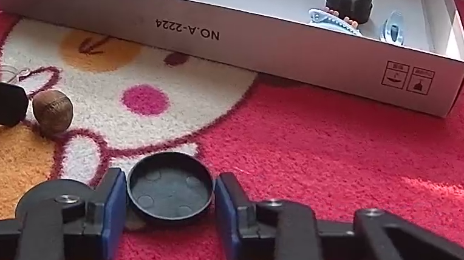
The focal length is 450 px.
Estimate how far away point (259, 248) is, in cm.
9.2
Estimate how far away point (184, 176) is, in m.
0.16
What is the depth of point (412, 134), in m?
0.20
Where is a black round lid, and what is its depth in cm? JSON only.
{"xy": [170, 190], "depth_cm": 15.5}
